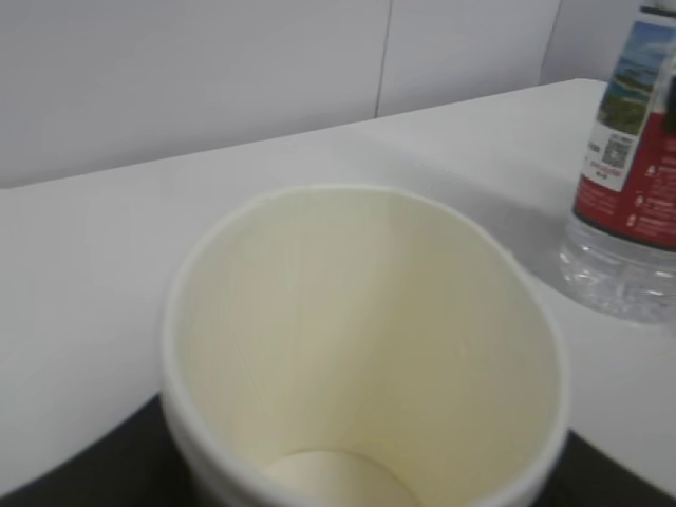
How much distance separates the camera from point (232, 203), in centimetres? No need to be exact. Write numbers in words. twenty-nine centimetres
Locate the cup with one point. (364, 349)
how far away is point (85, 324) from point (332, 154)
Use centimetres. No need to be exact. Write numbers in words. twenty-one centimetres
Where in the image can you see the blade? not visible
